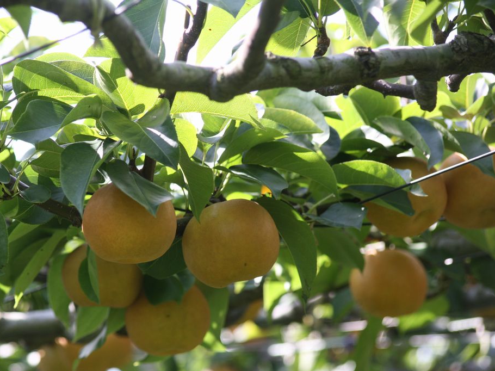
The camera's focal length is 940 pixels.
how wide would u say the golden brown pear at (x=230, y=243) is
Answer in centimetres.
Roughly 9.4 cm
Camera distance of the golden brown pear at (x=230, y=243), in centimetres?
Roughly 90.6 cm
